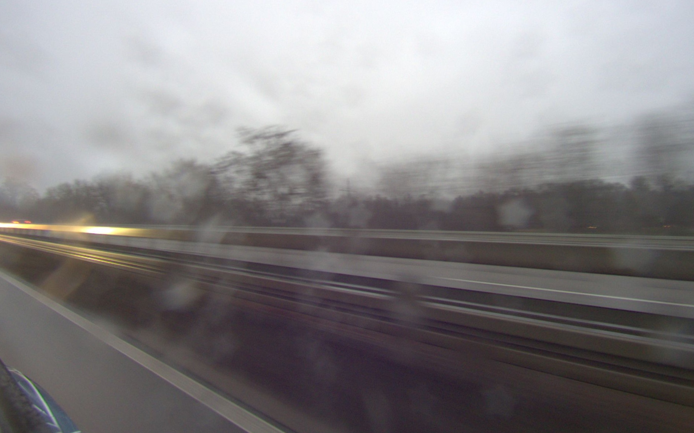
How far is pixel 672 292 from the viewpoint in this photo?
230 cm

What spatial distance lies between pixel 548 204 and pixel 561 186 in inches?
38.7

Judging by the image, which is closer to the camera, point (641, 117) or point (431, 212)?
point (641, 117)

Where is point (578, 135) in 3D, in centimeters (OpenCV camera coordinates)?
(1099, -373, 1806)

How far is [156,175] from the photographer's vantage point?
50.3 m

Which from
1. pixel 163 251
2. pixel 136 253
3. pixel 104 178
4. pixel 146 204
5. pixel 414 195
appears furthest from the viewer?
pixel 104 178

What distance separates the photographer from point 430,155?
22.8 meters

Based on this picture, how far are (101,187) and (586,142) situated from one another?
60699 millimetres

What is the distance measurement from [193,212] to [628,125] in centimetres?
4058

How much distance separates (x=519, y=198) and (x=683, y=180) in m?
6.13

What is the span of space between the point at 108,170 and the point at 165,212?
100ft

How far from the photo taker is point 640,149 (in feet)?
57.2

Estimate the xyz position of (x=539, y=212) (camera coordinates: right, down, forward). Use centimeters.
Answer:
(932, -21, 1843)

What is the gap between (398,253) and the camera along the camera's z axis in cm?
344

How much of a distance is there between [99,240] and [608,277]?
1080 cm

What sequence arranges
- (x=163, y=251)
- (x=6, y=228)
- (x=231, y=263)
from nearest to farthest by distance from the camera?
(x=163, y=251), (x=231, y=263), (x=6, y=228)

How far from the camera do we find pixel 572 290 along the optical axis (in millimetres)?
2627

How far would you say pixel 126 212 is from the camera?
51187 millimetres

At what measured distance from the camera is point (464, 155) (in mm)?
20293

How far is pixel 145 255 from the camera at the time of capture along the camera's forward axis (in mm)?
7740

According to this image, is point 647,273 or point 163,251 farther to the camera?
point 163,251

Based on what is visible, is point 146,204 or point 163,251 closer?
point 163,251

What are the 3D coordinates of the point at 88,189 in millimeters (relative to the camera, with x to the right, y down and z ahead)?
(-38327, -3873, 55976)
